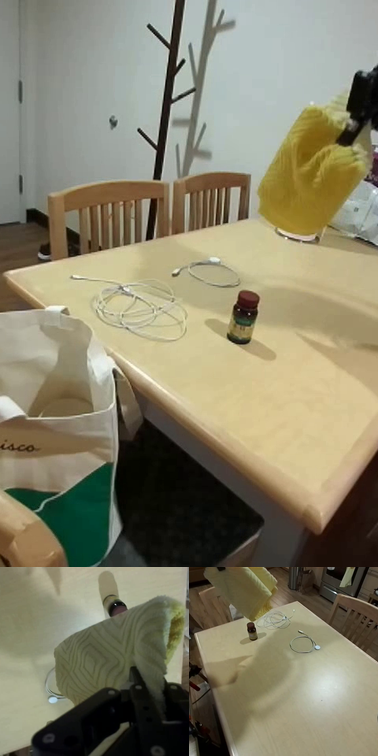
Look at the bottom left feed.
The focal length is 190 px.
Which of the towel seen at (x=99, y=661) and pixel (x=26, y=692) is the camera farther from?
pixel (x=26, y=692)
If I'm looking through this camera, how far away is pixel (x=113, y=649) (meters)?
0.176 meters
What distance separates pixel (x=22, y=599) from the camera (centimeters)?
46.8 centimeters
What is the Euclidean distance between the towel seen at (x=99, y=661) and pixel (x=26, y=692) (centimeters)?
49.0 centimeters
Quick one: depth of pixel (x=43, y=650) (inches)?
21.6 inches
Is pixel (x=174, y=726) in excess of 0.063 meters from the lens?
yes
